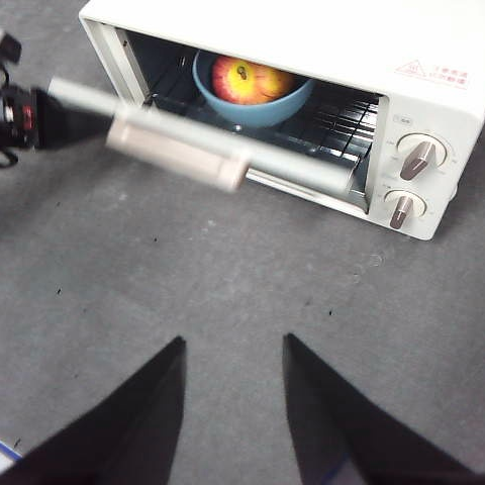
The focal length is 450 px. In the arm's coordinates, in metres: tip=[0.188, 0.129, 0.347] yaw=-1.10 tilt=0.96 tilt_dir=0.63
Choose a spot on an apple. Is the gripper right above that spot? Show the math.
Apple: pixel (249, 81)
Going straight down, the gripper lands at: (308, 479)
Offset right in the image ≈ -0.020 m
Offset up in the image ≈ 0.311 m
Image right, in the arm's axes = (cos(yaw), sin(yaw)) = (cos(-1.10), sin(-1.10)) = (0.454, -0.891)
Image up, in the arm's axes = (-sin(yaw), cos(yaw)) = (0.891, 0.454)
Move = offset right × image right + offset up × image up = -0.020 × (0.454, -0.891) + 0.311 × (0.891, 0.454) = (0.268, 0.159) m
Goal = tip + move = (0.188, 0.129) + (0.268, 0.159) = (0.456, 0.288) m
Distance to move = √(0.268² + 0.159²) = 0.312 m
Lined up (within 0.02 m)? 0.312 ≥ 0.02, so no
